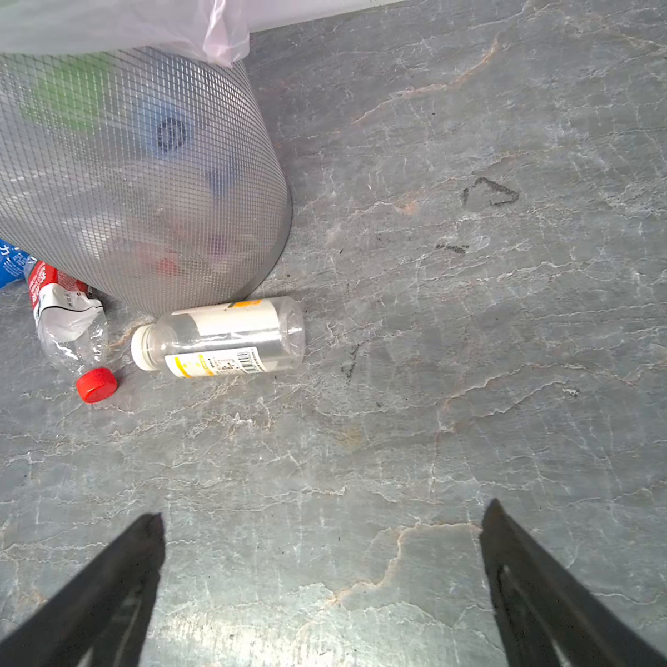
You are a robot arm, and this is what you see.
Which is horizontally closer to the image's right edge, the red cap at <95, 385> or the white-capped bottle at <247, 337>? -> the white-capped bottle
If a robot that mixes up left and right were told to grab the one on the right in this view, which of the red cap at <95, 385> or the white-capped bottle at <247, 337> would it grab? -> the red cap
